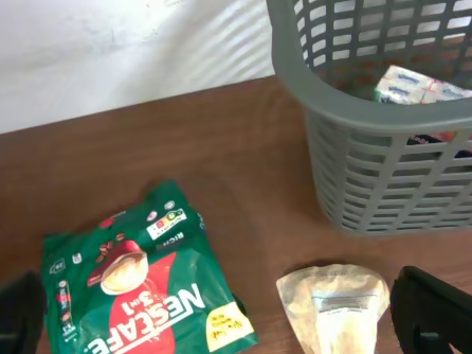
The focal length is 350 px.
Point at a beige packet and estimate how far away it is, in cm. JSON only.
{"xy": [336, 294], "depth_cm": 35.7}
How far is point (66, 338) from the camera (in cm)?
34.8
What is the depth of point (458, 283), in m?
0.378
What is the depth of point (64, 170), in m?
0.578
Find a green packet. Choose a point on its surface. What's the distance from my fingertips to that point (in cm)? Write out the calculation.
Where the fingertips would meet: pixel (223, 288), depth ~ 9.5 cm
Green packet: pixel (143, 303), depth ~ 36.3 cm
Forward = object depth - fingertip depth = 36.3 - 9.5 = 26.8 cm
Right of the fingertips ~ -8.8 cm
Down from the fingertips ~ 11.1 cm
Straight-line distance = sqrt(forward**2 + right**2 + down**2) = sqrt(26.8**2 + (-8.8)**2 + 11.1**2) = 30.3 cm
